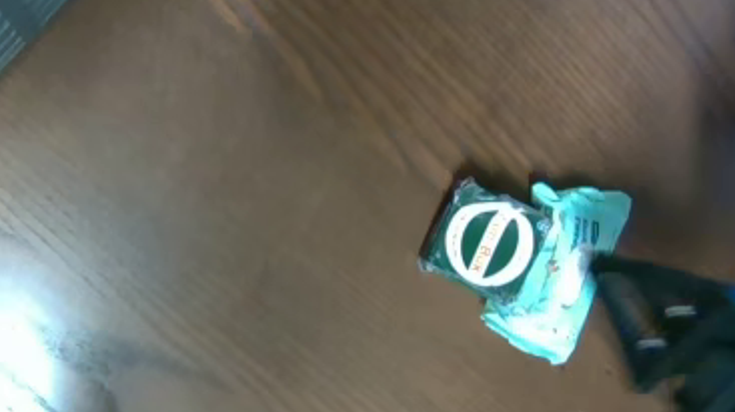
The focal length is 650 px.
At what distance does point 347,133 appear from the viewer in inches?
16.70

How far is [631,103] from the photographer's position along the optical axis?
0.495 meters

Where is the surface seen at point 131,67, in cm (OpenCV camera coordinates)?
(-14.2, -8.3, 37.7)

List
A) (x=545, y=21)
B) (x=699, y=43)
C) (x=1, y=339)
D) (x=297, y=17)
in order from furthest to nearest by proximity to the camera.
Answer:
(x=699, y=43)
(x=545, y=21)
(x=297, y=17)
(x=1, y=339)

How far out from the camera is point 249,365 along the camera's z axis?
1.341 ft

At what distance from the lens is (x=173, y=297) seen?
391mm

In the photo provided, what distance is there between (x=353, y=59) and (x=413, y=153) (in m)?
0.073

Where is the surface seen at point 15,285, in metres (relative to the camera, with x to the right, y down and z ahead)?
(-0.210, 0.047, 0.359)

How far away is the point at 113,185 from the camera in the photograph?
0.376m

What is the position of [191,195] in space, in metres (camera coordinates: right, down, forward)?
(-0.109, -0.007, 0.392)

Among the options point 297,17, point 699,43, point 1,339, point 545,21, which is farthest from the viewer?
point 699,43

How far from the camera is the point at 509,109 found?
1.517 ft

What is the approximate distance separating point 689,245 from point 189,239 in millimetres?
369

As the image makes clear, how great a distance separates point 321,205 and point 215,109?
0.090m

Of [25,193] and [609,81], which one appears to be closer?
[25,193]

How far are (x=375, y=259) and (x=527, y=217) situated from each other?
99 mm

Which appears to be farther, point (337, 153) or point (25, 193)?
point (337, 153)

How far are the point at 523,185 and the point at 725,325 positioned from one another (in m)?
0.172

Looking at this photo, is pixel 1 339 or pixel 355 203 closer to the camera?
pixel 1 339

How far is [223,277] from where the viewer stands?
0.401m

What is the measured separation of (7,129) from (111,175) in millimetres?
65

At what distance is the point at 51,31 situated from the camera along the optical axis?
1.188 ft

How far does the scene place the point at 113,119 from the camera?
1.231ft
